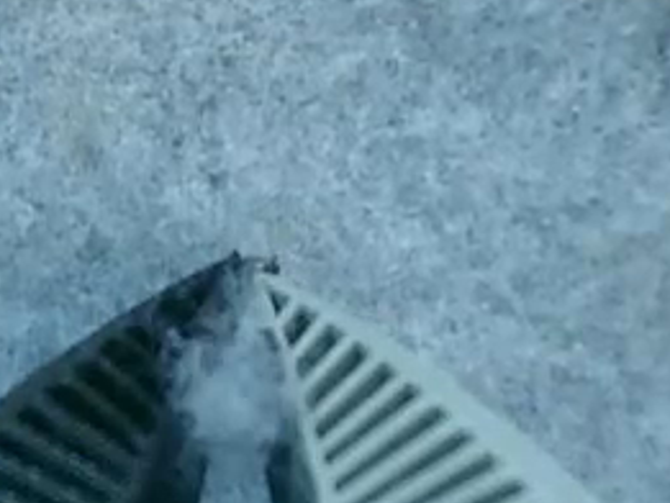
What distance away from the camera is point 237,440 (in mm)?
112

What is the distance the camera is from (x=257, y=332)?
0.117 meters

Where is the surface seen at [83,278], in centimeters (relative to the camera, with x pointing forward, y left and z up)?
(14.8, 3.2, -0.3)

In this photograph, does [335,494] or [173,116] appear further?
[173,116]

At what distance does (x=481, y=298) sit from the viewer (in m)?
0.136

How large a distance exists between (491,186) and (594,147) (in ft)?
0.040

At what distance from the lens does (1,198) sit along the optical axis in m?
0.150

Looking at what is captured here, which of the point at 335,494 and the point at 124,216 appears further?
the point at 124,216

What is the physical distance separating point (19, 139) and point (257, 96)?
3.3 cm

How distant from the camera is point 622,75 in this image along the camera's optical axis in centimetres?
13.1

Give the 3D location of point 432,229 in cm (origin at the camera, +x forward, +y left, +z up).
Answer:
(13.7, -1.1, 0.3)

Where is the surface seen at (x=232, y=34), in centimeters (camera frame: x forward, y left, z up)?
(14.2, 1.3, 2.7)

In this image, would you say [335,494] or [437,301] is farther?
[437,301]

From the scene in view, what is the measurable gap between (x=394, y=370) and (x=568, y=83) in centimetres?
4.4

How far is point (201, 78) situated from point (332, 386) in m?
0.052

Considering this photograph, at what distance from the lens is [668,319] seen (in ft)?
0.429

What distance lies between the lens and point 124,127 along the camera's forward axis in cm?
14.6

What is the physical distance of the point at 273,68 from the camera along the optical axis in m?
0.141

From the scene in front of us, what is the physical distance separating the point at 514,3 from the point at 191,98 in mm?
41

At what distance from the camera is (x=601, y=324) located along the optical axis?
0.132 m

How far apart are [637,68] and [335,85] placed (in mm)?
35
